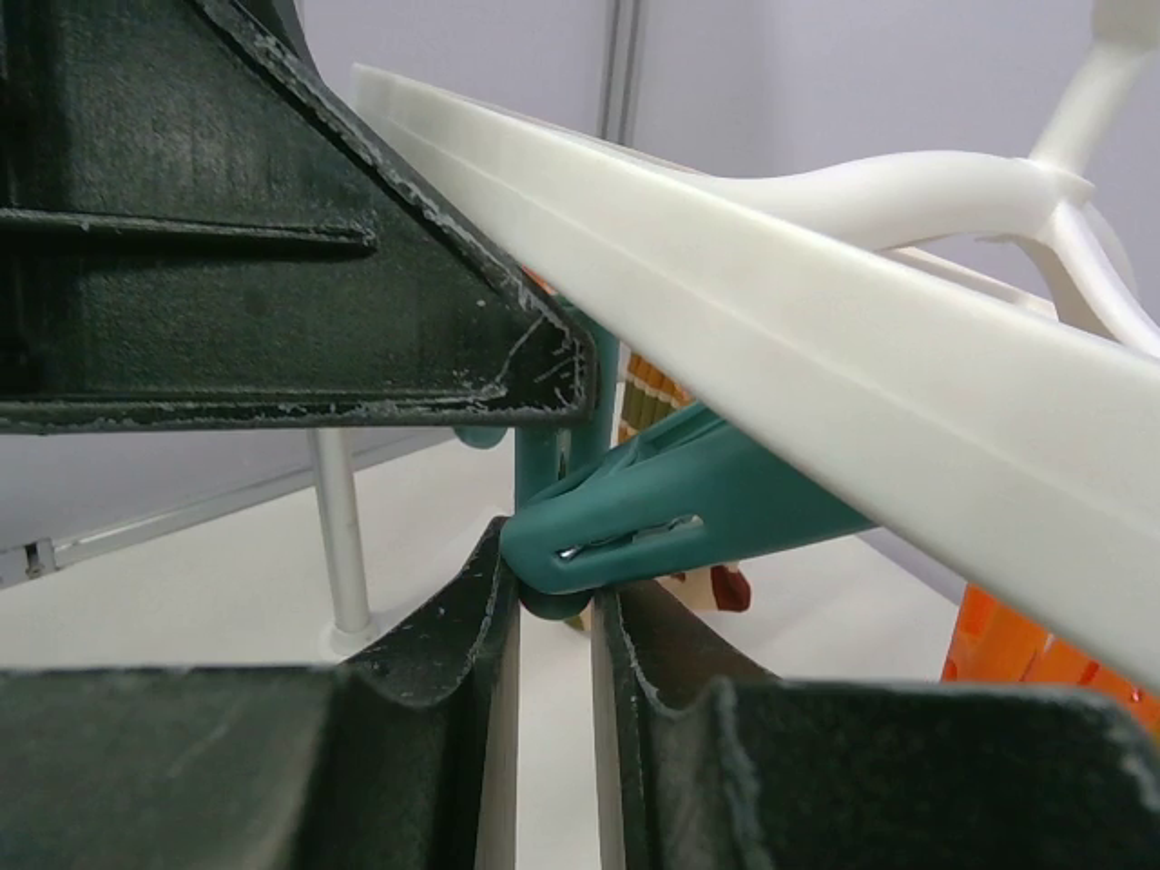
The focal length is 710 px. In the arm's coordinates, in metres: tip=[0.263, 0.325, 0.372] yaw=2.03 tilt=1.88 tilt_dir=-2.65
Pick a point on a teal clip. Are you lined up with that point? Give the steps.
Teal clip: at (671, 519)
Going straight down, the gripper lands: below the picture
Gap right in the picture ≈ 0.010 m
Gap up in the picture ≈ -0.043 m (measured parallel to the ground, though from here the point appears above the landing spot)
Picture right, in the arm's axes = (cos(yaw), sin(yaw)) = (cos(2.03), sin(2.03)) = (-0.443, 0.896)
Picture up, in the arm's axes = (-sin(yaw), cos(yaw)) = (-0.896, -0.443)
Move = gap right * picture right + gap up * picture up = 0.010 * (-0.443, 0.896) + (-0.043) * (-0.896, -0.443) = (0.034, 0.028) m
Target = tip + move = (0.263, 0.325) + (0.034, 0.028) = (0.297, 0.353) m
Length of the move = sqrt(0.034^2 + 0.028^2) = 0.044 m
Lined up (within 0.02 m)? 0.044 >= 0.02, so no
